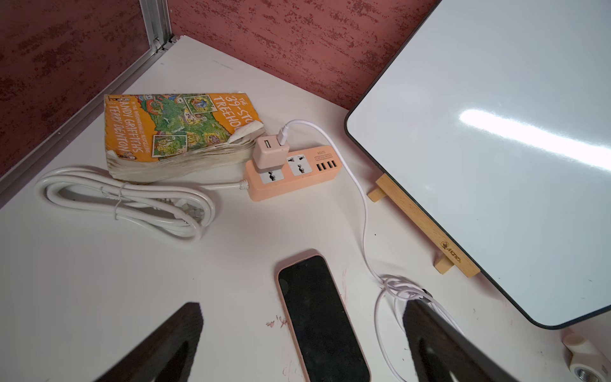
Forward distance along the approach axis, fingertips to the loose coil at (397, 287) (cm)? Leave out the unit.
16.2
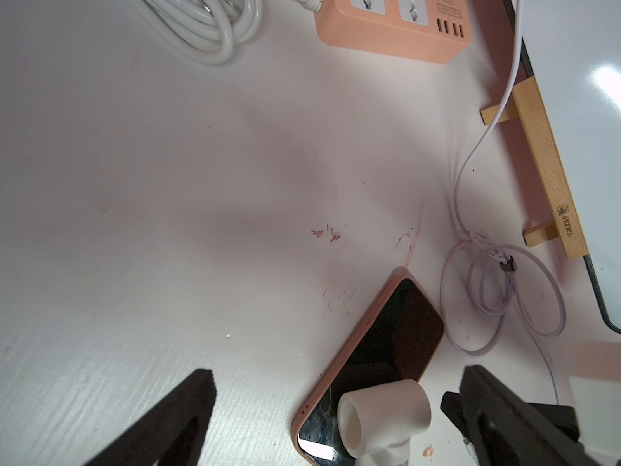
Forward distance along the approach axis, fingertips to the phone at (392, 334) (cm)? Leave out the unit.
10.0
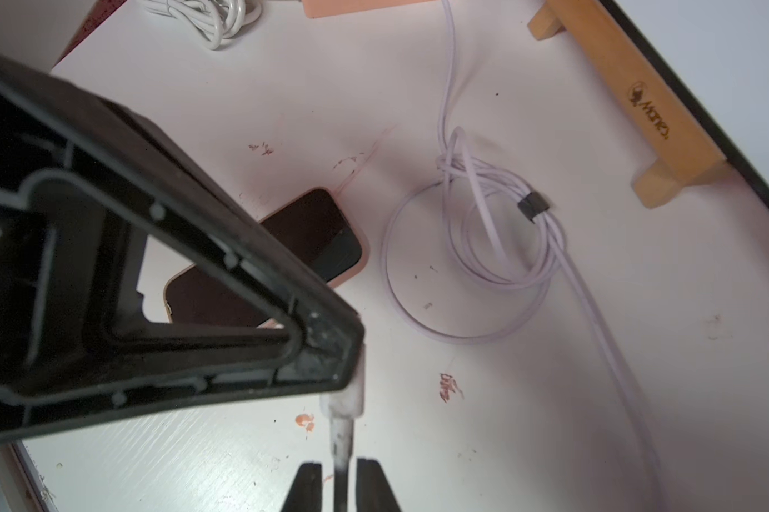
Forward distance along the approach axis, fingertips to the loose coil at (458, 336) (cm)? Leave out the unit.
13.6
